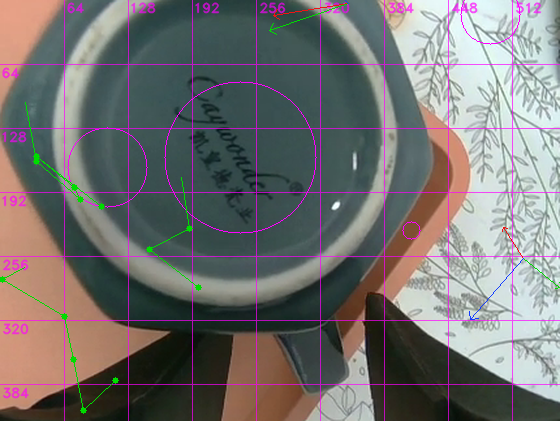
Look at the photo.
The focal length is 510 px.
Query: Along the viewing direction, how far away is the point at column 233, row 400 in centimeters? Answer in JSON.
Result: {"result_cm": 19.4}
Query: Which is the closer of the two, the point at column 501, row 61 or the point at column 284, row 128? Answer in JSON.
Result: {"result": "point at column 284, row 128"}
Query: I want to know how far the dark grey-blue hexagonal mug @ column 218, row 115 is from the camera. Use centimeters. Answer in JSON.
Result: {"result_cm": 7.1}
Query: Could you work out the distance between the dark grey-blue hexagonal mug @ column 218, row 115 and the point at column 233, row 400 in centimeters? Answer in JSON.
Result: {"result_cm": 15.0}
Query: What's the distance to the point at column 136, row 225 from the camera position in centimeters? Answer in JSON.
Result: {"result_cm": 6.9}
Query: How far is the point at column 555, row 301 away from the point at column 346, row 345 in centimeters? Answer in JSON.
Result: {"result_cm": 12.0}
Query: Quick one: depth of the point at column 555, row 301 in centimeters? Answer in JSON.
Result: {"result_cm": 23.3}
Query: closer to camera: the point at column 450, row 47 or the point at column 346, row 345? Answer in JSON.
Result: {"result": "point at column 346, row 345"}
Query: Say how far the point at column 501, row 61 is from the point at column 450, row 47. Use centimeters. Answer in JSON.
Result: {"result_cm": 2.4}
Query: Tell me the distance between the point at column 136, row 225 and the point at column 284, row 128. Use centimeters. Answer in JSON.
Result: {"result_cm": 2.4}
